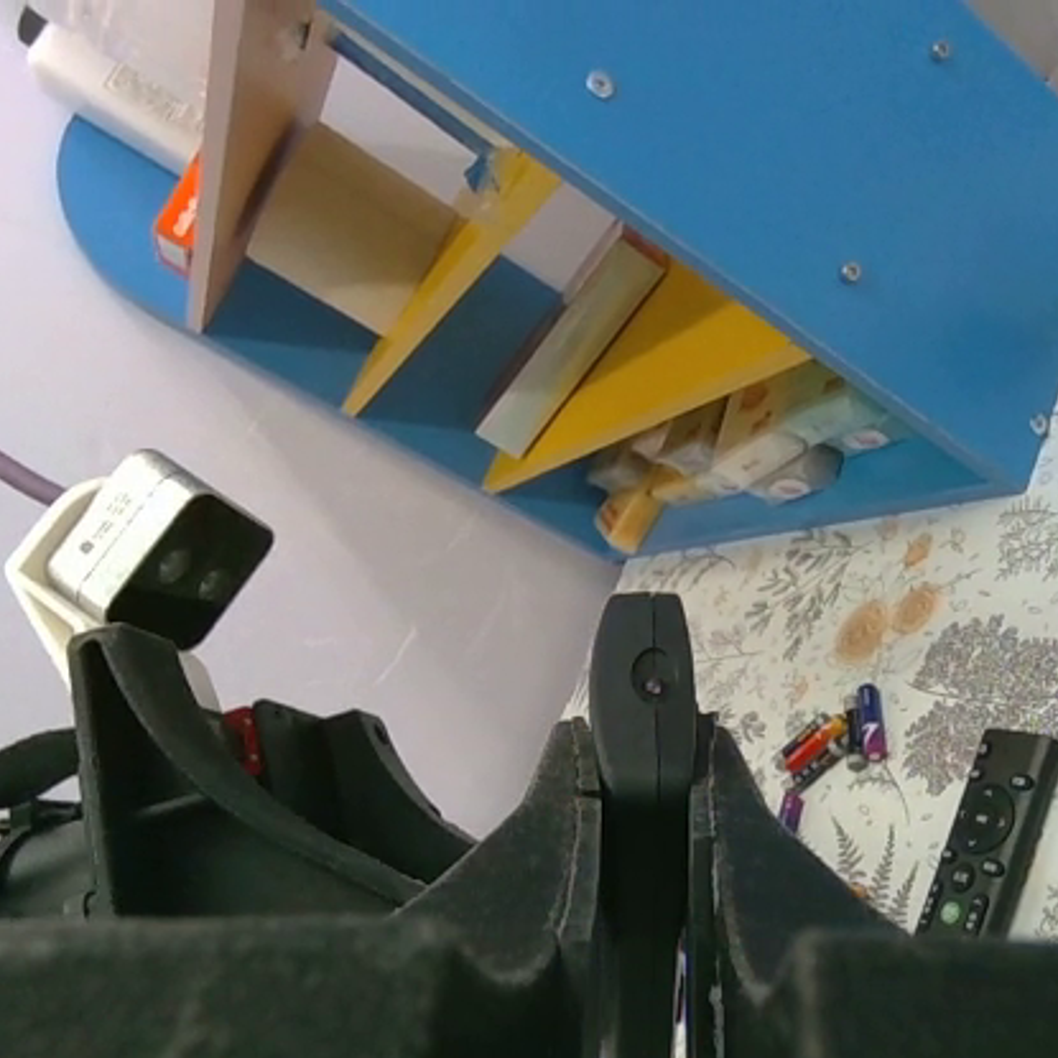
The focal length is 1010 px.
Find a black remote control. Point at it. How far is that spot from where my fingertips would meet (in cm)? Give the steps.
Where the fingertips would meet: at (654, 752), depth ≈ 14.9 cm
Black remote control: at (987, 852), depth ≈ 39.7 cm
Forward = object depth − fingertip depth = 39.7 − 14.9 = 24.8 cm
Right of the fingertips ≈ 13.0 cm
Down from the fingertips ≈ 7.2 cm
Distance = √(forward² + right² + down²) = √(24.8² + 13.0² + 7.2²) = 28.9 cm
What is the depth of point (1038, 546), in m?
0.469
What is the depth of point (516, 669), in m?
0.897
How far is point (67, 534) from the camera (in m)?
0.248
